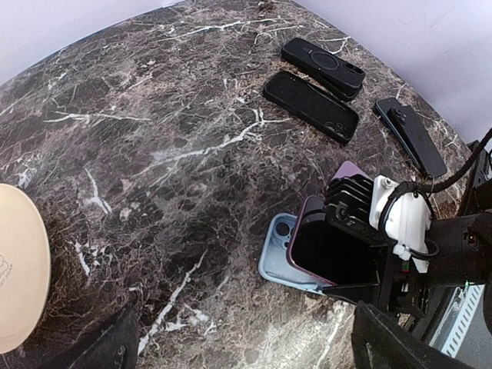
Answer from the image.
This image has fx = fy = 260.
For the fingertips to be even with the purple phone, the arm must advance 11 cm.
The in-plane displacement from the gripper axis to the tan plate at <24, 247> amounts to 25 cm left and 7 cm down.
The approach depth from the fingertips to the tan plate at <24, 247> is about 11 cm.
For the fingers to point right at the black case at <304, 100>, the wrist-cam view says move up.
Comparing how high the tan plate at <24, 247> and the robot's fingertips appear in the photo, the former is higher.
